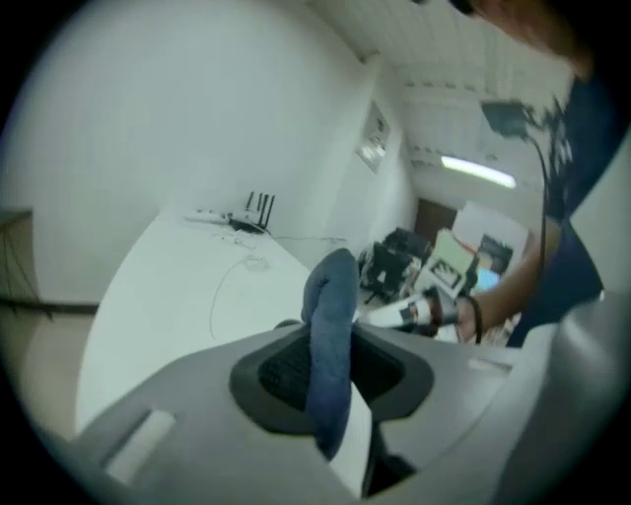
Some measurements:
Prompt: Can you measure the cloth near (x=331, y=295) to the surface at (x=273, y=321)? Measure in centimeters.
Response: My estimate is 25.9cm.

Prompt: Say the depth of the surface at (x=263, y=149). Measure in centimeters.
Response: 82.8cm or so.

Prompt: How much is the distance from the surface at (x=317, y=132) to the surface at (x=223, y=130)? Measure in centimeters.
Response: Just about 70.8cm.

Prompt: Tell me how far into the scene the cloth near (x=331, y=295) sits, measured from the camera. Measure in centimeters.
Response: It's roughly 9.0cm from the lens.

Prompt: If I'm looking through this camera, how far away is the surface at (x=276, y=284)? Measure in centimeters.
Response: 42.1cm.

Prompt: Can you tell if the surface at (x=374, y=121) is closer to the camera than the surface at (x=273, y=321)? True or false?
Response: False

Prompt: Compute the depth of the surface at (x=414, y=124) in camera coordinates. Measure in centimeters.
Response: Roughly 168.0cm from the viewpoint.

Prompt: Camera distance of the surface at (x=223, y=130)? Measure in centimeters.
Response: I'd estimate 61.5cm.

